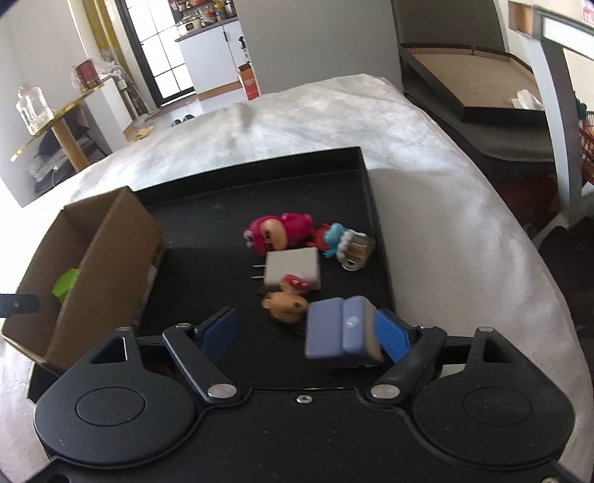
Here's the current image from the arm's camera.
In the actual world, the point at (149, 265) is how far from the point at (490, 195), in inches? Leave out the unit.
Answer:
14.4
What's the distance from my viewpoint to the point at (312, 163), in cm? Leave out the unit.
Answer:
32.0
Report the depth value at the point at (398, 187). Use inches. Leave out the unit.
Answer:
11.4
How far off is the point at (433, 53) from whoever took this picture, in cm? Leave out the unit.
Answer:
52.5
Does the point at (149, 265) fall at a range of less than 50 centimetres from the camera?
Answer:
yep
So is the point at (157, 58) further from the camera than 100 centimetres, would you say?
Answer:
yep
